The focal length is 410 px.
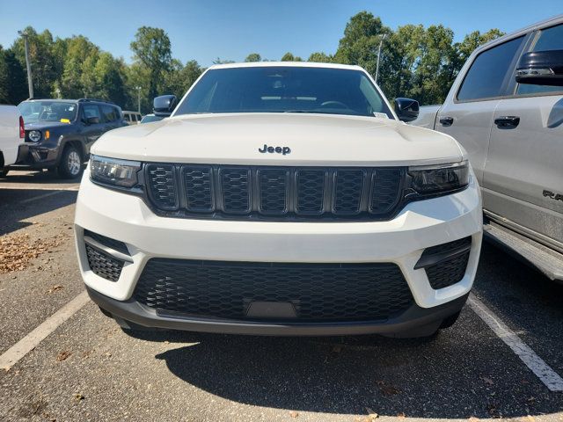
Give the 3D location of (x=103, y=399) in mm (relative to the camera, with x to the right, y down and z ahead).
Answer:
(-880, 933, 2021)

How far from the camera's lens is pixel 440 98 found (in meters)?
49.4

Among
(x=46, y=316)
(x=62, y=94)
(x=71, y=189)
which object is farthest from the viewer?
(x=62, y=94)

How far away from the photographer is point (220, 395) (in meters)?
2.08

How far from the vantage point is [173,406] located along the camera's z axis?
1990mm

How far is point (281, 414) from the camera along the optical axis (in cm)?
196

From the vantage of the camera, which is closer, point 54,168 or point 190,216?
point 190,216

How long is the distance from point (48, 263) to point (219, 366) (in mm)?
2545

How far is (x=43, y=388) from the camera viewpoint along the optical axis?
6.87ft

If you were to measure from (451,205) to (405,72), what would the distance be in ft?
178

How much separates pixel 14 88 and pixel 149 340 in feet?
220

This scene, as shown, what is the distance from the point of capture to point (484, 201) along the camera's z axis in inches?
138

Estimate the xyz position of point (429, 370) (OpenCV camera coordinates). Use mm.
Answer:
(829, 893, 2287)

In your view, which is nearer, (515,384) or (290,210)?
(290,210)

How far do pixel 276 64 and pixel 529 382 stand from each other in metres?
2.92

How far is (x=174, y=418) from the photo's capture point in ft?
6.26

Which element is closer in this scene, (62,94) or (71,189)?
(71,189)

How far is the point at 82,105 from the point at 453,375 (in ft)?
33.2

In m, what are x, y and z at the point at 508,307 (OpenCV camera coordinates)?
(1.70, 0.72, 3.06)

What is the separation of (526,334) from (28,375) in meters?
2.99

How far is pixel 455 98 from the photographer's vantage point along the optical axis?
4445 mm

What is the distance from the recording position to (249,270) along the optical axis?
1758 millimetres

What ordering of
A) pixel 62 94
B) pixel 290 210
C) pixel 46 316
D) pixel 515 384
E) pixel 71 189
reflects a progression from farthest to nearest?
pixel 62 94 → pixel 71 189 → pixel 46 316 → pixel 515 384 → pixel 290 210
